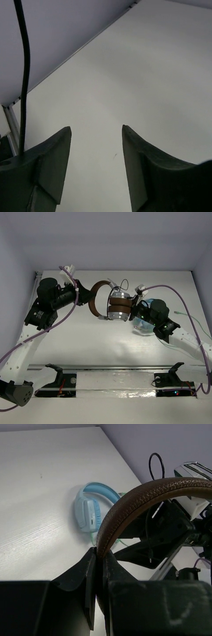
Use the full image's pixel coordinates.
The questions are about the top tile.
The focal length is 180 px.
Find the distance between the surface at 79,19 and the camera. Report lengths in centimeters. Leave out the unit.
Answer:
67.8
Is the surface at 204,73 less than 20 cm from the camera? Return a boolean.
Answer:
false
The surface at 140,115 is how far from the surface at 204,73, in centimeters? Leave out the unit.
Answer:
18.3
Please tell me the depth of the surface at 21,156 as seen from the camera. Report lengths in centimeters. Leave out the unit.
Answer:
8.4
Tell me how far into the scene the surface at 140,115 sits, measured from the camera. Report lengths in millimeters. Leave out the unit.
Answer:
426
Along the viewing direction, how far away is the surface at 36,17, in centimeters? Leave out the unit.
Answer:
59.5
